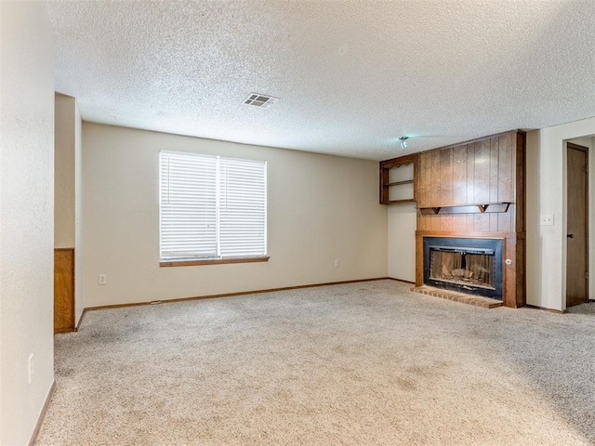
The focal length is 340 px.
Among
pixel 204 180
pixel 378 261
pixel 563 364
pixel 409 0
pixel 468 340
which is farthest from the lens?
pixel 378 261

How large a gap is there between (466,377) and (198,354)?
2005mm

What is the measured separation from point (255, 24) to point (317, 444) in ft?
7.78

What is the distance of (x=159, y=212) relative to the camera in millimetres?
4613

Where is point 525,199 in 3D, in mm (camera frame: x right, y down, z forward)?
(2978, -309, 4461)

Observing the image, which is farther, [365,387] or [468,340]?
[468,340]

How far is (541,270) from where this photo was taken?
4336 mm

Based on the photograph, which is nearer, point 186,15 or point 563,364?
point 186,15

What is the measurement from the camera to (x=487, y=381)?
90.4 inches

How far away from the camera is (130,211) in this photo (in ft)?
14.6

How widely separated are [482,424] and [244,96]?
10.2 feet

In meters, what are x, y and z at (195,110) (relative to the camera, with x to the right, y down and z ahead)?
(-1.10, -1.22, 3.70)

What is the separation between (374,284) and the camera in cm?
603

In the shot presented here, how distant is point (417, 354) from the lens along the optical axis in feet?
9.07

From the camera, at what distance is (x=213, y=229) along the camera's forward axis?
5004mm

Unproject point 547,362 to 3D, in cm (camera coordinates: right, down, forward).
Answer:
(190, 107, 261)

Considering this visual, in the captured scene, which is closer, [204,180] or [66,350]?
[66,350]

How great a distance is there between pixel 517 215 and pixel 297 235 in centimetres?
313

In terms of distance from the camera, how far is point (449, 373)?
242 centimetres

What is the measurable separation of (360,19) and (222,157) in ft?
11.0

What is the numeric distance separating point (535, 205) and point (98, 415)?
16.5ft

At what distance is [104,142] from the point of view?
14.1ft

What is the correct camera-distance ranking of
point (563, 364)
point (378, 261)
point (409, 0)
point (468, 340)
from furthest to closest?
1. point (378, 261)
2. point (468, 340)
3. point (563, 364)
4. point (409, 0)
